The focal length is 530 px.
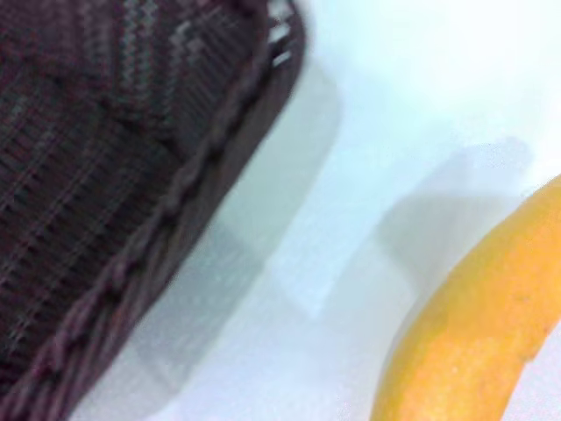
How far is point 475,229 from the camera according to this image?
0.256 meters

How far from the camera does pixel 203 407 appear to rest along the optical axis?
23.4 cm

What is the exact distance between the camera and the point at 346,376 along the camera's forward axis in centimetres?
23.9

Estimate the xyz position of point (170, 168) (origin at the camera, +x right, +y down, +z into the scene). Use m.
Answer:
(-0.053, -0.020, 0.244)

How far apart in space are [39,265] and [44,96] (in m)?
0.078

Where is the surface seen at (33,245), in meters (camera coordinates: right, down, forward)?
(-0.111, 0.015, 0.236)

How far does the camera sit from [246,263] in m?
0.249

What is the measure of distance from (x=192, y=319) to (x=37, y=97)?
0.124m

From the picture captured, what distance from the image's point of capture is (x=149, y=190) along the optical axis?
0.793 feet

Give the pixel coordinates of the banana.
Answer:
[477, 333]

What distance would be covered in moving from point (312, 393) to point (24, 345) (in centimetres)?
12.5

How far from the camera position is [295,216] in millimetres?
254

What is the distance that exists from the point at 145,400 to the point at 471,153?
0.192 meters

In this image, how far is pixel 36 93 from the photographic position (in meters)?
0.246

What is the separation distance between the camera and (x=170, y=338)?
24.1cm
